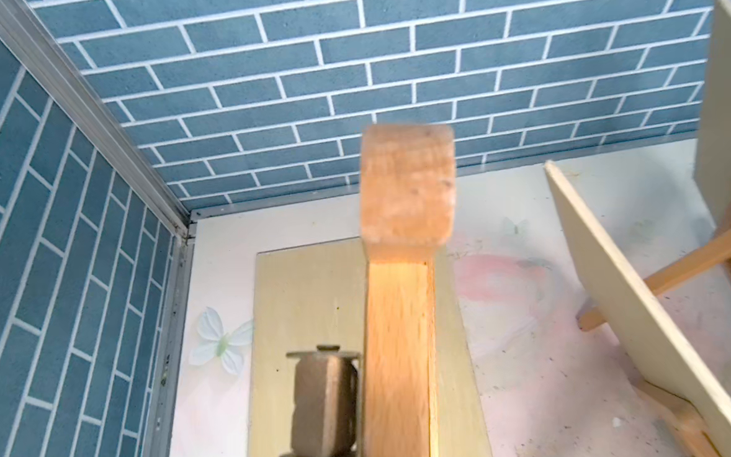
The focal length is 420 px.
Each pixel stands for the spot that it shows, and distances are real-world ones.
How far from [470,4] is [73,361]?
626 millimetres

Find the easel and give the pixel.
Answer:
[401, 331]

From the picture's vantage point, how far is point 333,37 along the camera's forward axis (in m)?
0.545

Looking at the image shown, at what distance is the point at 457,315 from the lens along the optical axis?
1.922ft

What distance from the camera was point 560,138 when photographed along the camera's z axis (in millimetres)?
724

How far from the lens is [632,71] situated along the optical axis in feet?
2.038

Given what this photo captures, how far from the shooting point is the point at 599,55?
0.595m

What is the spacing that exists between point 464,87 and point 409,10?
0.148 meters

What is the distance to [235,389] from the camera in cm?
58.3

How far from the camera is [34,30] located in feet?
1.625

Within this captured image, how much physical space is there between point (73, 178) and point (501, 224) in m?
0.598

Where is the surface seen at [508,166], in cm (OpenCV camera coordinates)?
(25.4, -10.0, 71.8)

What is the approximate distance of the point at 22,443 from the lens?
429 millimetres

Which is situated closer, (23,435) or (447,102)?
(23,435)

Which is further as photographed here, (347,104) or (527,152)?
(527,152)

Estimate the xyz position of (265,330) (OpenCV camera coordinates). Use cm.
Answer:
(-14.3, 14.1, 62.0)

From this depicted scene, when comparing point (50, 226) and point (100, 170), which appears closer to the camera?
point (50, 226)

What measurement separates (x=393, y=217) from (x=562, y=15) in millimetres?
596
